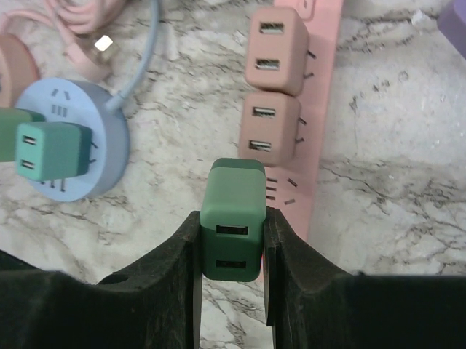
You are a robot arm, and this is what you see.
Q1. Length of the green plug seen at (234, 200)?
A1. 5.5cm

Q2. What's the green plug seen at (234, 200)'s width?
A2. 2.4cm

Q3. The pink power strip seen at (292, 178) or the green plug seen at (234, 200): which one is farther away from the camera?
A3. the pink power strip

